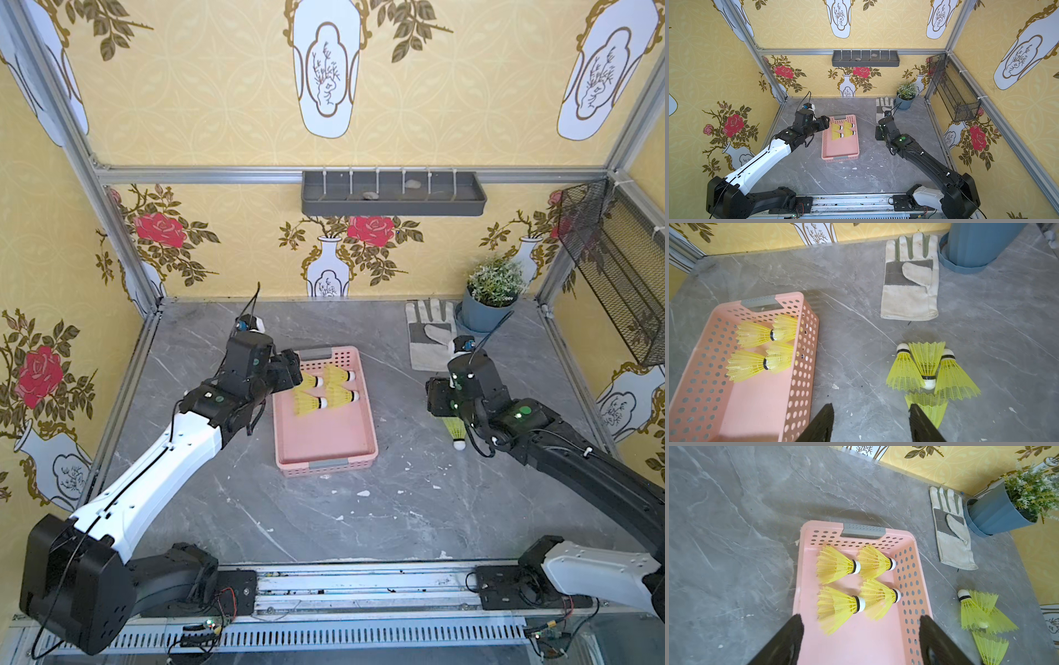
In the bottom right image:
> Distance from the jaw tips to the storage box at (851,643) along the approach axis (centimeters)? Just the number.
10.5
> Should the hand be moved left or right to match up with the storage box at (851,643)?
left
